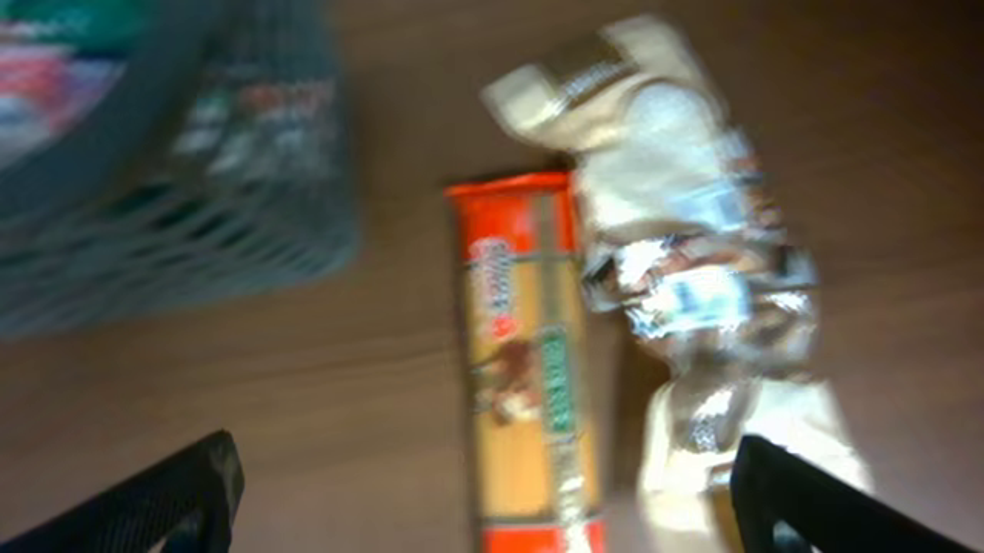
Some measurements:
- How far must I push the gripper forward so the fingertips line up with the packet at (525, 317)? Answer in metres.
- About 0.242 m
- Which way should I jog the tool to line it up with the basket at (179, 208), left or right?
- Left
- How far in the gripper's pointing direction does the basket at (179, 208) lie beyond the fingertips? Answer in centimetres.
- About 11.4 cm
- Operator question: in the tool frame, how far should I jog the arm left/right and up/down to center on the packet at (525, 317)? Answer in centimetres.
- 2.5 cm to the right and 10.4 cm down
